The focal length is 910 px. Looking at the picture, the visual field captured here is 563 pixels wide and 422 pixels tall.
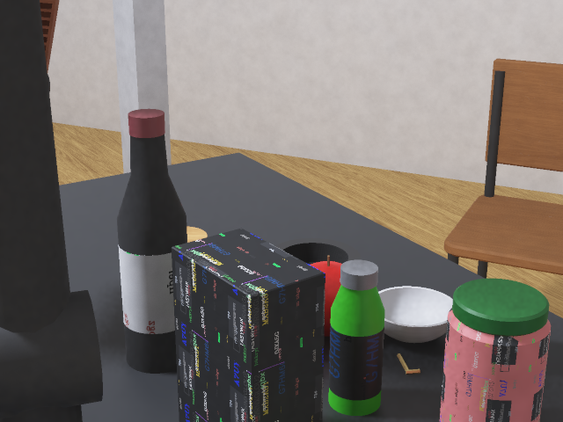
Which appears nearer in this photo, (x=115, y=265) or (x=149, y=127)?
(x=149, y=127)

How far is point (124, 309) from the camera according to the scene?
31.61 inches

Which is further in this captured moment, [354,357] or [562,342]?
[562,342]

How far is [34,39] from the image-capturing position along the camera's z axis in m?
0.512

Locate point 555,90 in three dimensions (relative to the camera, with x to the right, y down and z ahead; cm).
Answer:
(72.9, -32.2, 241.3)

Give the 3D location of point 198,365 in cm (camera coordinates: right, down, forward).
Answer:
(-6.1, 11.3, 66.5)

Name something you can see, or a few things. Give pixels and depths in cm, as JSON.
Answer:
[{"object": "bottle", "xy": [149, 247], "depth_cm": 76.5}, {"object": "bowl", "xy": [415, 313], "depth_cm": 90.2}, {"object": "jar", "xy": [495, 352], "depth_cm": 65.8}]

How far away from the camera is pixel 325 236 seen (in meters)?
1.107

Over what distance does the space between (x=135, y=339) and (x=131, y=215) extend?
117 mm

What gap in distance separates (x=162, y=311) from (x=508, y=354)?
0.299m

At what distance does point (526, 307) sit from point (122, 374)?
0.358 metres

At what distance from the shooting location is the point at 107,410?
755 mm

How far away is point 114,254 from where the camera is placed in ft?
3.458

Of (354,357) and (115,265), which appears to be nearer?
(354,357)

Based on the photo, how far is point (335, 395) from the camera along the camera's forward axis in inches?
29.53

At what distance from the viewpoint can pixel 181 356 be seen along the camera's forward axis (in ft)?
2.245

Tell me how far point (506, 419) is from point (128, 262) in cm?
33.4

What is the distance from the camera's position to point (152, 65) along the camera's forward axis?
2.045 m
